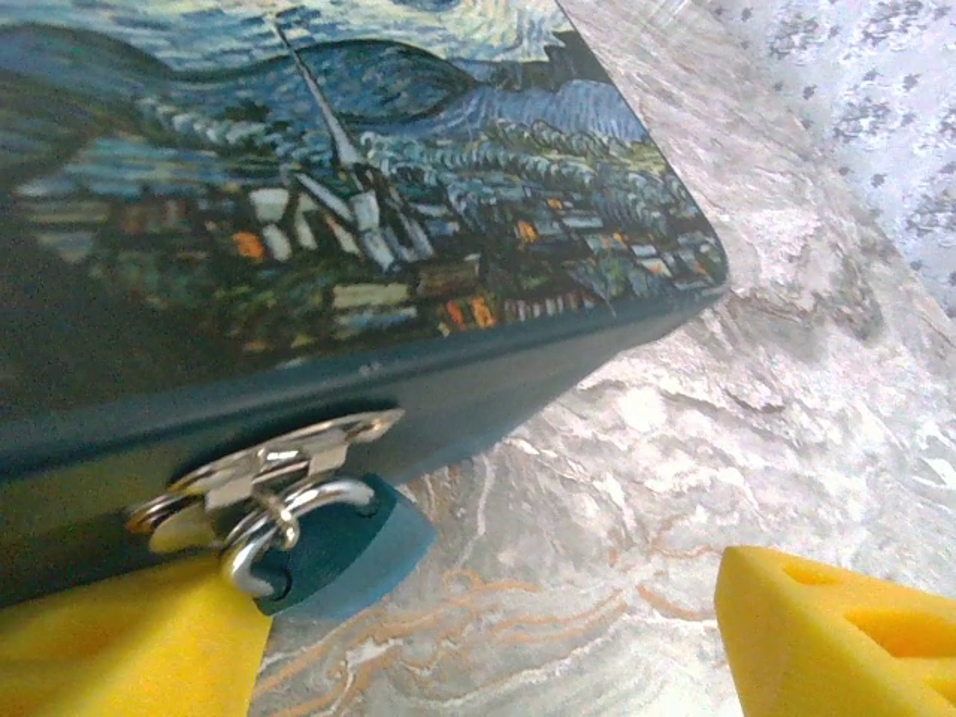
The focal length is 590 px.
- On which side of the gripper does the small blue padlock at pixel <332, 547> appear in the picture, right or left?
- left
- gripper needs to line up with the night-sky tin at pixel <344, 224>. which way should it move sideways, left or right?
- left
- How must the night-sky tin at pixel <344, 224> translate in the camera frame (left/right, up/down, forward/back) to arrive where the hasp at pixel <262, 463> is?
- left by 0.8cm, then down by 2.6cm, then back by 0.2cm
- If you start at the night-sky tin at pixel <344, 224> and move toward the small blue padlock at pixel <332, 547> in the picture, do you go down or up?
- down
